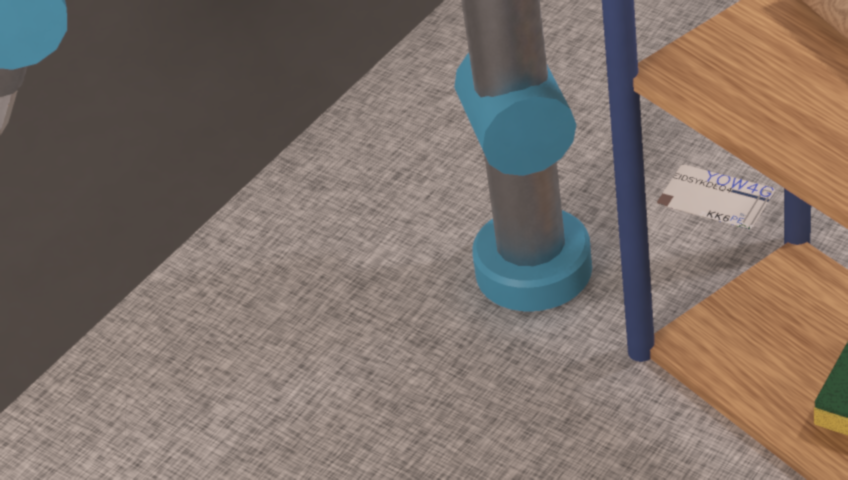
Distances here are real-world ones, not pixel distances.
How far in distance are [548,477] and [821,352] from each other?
0.233 m

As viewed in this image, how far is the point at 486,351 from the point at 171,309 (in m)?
0.274

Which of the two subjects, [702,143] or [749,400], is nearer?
[749,400]

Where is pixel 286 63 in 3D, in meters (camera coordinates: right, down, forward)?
(-0.207, -0.266, 2.861)

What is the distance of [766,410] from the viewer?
1.410m

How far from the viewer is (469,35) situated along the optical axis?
1380 millimetres

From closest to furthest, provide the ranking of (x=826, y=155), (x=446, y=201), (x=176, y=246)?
(x=826, y=155)
(x=446, y=201)
(x=176, y=246)

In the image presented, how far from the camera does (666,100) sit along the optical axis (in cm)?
126.6

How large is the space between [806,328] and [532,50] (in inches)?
12.24

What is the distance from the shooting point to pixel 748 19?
4.324 feet

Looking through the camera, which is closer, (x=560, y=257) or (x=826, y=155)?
(x=826, y=155)

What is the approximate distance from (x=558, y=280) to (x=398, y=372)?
146 millimetres

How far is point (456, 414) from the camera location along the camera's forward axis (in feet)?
4.786

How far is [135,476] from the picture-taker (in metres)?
1.453

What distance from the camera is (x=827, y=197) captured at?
3.866ft

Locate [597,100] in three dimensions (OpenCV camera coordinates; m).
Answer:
(0.156, -0.126, 1.712)

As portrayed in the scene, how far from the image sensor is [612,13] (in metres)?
1.248
